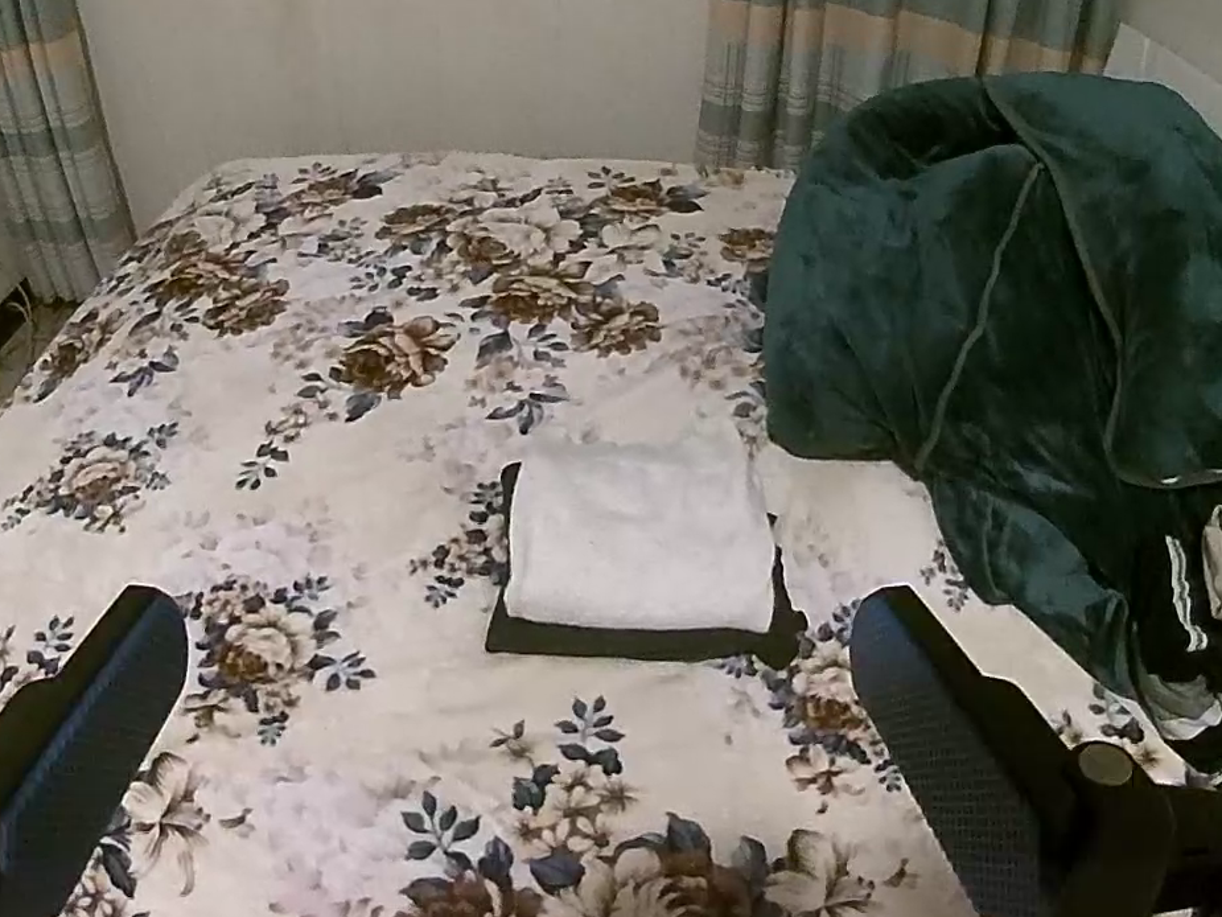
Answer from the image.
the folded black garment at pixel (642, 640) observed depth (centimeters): 57
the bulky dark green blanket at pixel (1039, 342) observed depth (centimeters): 64
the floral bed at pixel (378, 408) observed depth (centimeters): 81
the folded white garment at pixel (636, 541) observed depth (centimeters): 58
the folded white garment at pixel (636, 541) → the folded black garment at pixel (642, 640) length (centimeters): 8
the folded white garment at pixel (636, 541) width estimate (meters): 0.20
